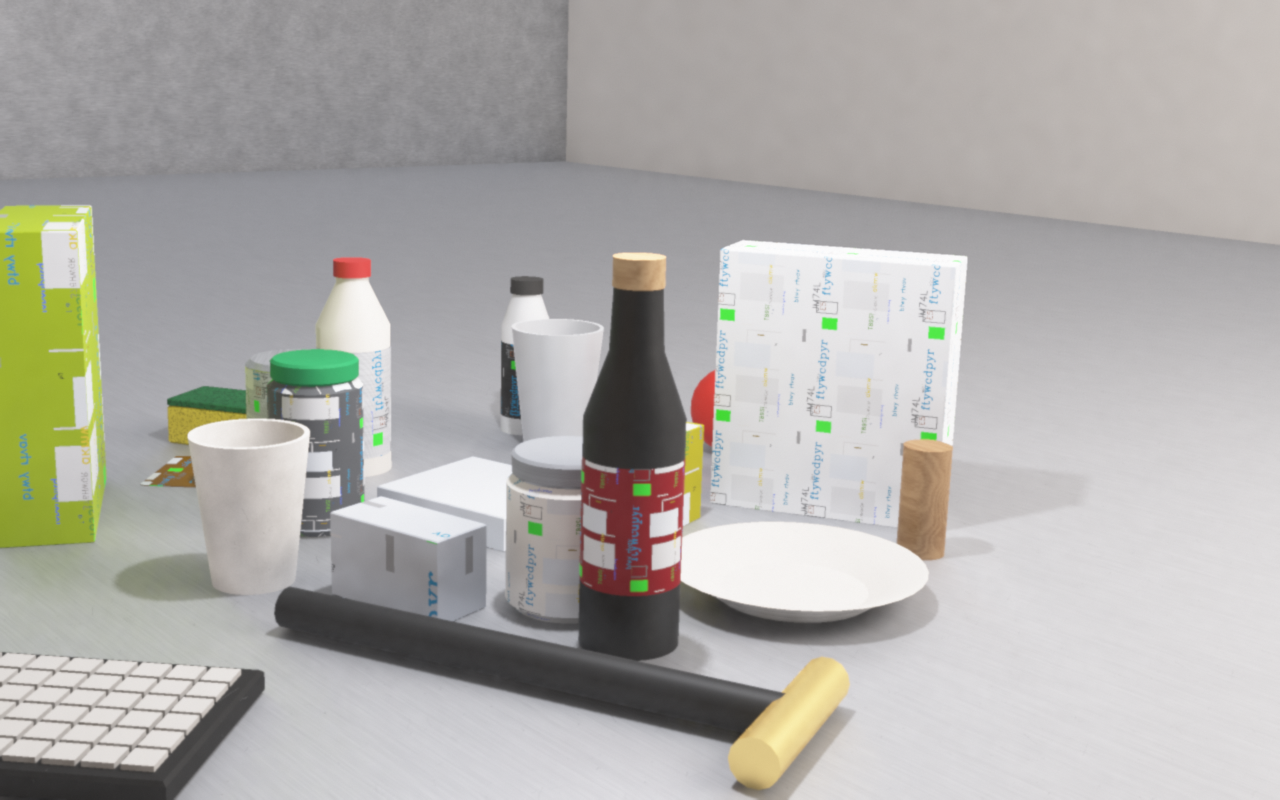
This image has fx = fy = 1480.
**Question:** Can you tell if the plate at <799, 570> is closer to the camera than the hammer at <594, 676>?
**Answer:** No.

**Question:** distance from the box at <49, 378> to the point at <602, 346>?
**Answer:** 0.848 m.

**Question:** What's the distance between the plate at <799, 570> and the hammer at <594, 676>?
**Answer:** 0.254 m.

